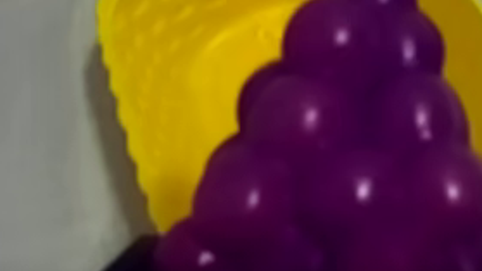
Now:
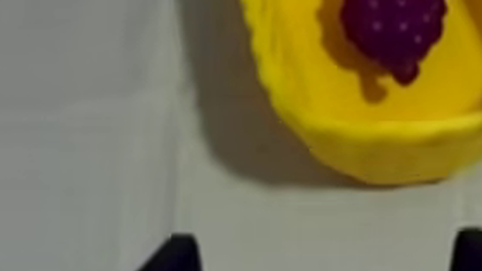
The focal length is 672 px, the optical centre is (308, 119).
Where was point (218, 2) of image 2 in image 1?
hidden
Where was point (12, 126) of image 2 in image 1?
out of view
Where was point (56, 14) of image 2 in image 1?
out of view
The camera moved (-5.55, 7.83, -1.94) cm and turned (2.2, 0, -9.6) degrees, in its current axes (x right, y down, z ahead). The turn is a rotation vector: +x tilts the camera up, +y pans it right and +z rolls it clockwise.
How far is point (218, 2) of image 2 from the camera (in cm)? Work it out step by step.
Same point in image 1: hidden, so can't triangulate
Depth by eye ≈ 47.6 cm
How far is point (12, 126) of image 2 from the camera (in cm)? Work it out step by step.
Same point in image 1: out of view, so can't triangulate
Depth by eye ≈ 43.5 cm
